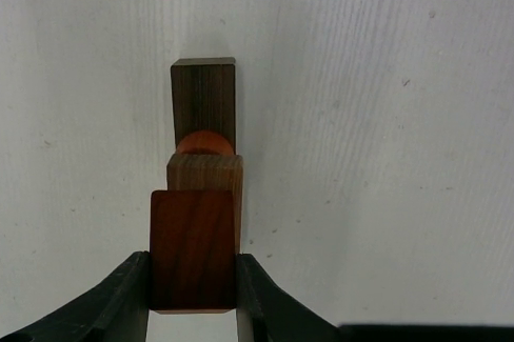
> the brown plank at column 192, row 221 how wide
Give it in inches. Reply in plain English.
Looks like 1.2 in.
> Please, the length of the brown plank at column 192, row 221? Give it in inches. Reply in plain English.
It's about 1.7 in long.
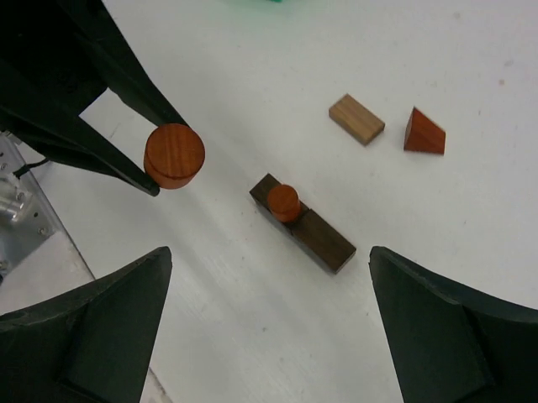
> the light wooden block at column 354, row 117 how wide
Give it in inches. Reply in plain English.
Looks like 1.2 in.
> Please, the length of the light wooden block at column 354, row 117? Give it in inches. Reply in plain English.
It's about 2.3 in long.
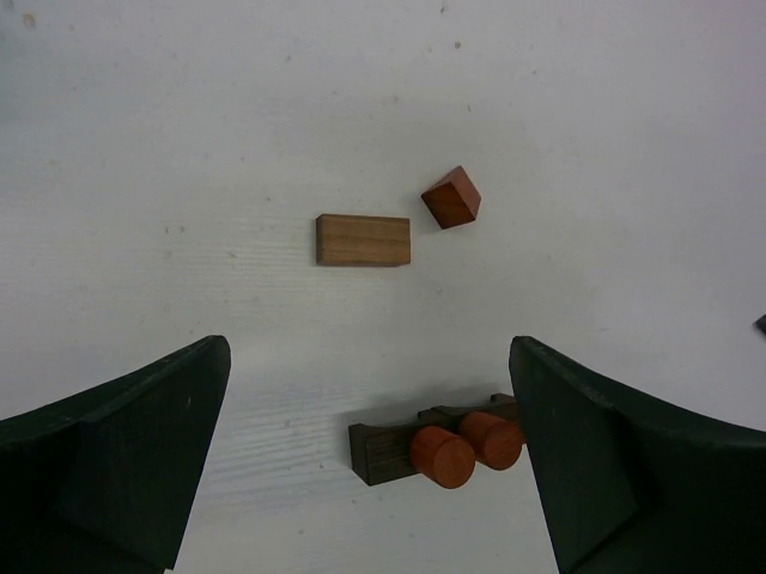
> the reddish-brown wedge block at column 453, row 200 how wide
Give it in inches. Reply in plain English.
Looks like 1.3 in.
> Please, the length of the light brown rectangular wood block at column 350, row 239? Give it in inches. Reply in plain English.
It's about 2.4 in long.
